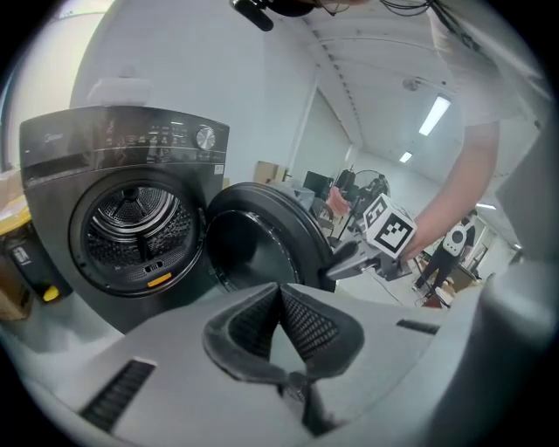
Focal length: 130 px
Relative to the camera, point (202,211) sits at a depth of 17.4 inches.
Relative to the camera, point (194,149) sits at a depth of 12.4 inches.
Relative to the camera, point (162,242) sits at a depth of 17.0 inches.
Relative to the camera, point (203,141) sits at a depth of 12.4 inches.
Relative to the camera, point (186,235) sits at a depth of 18.3 inches.
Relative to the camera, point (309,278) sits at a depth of 10.9 inches.
